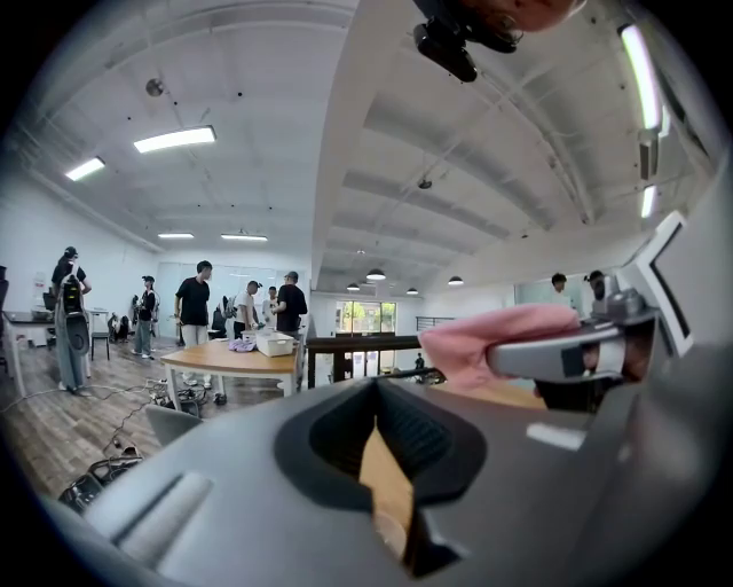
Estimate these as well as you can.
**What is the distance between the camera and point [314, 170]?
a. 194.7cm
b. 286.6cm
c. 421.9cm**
b.

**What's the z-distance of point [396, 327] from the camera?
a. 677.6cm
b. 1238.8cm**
a.

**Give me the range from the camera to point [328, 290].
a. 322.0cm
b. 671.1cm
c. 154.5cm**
b.

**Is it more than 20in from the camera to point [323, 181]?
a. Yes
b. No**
a.

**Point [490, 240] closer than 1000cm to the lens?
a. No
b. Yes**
b.

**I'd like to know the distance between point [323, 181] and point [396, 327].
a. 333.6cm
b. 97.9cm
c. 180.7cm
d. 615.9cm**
d.

